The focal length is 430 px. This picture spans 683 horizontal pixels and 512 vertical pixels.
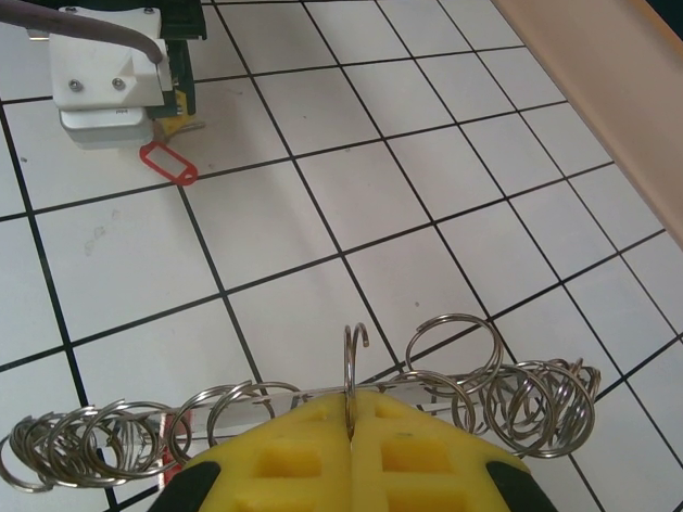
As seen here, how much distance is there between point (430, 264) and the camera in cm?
37.5

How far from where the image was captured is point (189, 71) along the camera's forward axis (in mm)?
283

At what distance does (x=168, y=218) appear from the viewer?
1.048 feet

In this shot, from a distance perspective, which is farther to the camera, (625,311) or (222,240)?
(625,311)

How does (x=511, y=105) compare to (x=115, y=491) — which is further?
(x=511, y=105)

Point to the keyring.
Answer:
(538, 401)

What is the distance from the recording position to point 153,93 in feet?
0.720

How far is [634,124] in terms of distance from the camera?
1.756ft

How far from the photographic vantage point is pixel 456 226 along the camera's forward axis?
40.3 centimetres

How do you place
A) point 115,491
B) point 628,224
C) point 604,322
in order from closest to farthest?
point 115,491
point 604,322
point 628,224

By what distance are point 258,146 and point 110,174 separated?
0.392ft

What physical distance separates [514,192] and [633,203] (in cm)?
17.4

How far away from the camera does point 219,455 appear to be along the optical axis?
65 mm

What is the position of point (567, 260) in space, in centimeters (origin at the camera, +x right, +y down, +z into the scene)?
(22.7, 0.5, 42.8)

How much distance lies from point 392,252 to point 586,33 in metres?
0.438

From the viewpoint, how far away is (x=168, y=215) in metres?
0.321

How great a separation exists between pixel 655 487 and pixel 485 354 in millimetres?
175

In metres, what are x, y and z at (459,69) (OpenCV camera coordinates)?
(0.142, -0.224, 0.514)
